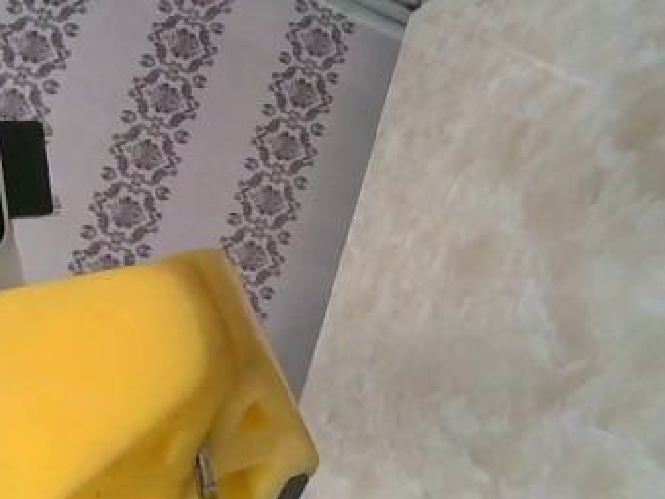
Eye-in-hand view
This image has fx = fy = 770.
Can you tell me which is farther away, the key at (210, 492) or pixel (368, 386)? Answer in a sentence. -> Of the key at (210, 492) and pixel (368, 386), the one sitting further away is pixel (368, 386).
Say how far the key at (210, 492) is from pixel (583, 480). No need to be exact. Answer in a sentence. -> Pixel (583, 480) lies at a distance from the key at (210, 492) of about 0.33 m.
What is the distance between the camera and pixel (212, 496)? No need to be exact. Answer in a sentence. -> Measured from the camera, pixel (212, 496) is 0.09 m away.
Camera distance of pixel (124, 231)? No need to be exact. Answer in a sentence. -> From the viewpoint of this photo, pixel (124, 231) is 0.73 m away.
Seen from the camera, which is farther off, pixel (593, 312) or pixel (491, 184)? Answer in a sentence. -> Between pixel (593, 312) and pixel (491, 184), the greater distance from the camera belongs to pixel (491, 184).
